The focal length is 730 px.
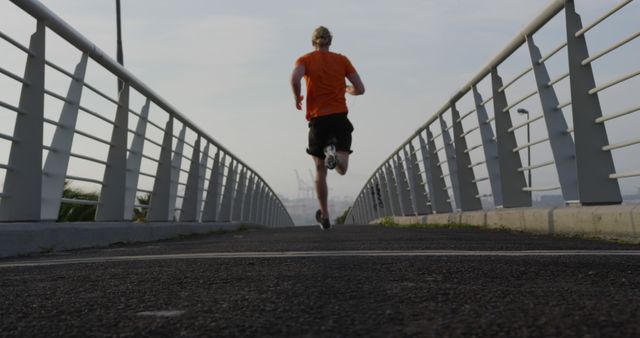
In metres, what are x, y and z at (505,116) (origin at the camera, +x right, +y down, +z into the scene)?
(1.95, -0.55, 7.66)

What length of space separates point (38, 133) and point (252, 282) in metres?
3.46

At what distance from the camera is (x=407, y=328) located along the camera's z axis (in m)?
1.86

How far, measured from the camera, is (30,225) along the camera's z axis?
5375mm

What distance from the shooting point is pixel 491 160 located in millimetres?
8016

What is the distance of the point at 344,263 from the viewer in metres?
3.52

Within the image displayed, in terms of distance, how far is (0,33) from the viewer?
5.21 metres

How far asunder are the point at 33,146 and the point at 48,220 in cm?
64

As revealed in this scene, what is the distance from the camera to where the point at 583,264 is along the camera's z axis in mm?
3303

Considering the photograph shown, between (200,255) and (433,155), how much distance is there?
772cm

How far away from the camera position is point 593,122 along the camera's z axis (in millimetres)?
5492

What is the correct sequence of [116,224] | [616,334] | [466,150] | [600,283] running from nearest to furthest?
[616,334] < [600,283] < [116,224] < [466,150]

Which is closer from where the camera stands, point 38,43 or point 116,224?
point 38,43

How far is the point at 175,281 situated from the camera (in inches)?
118

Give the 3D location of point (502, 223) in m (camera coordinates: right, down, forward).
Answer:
(1.82, 0.54, 7.24)

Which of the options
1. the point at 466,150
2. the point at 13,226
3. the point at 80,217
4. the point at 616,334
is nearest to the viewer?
the point at 616,334

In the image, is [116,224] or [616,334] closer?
[616,334]

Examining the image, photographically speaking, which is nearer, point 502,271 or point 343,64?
point 502,271

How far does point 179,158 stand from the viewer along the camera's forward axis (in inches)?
409

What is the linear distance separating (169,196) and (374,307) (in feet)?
25.7

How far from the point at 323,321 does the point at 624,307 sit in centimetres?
89

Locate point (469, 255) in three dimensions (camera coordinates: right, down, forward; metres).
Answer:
(0.79, 0.46, 3.86)

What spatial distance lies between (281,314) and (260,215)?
74.2 ft
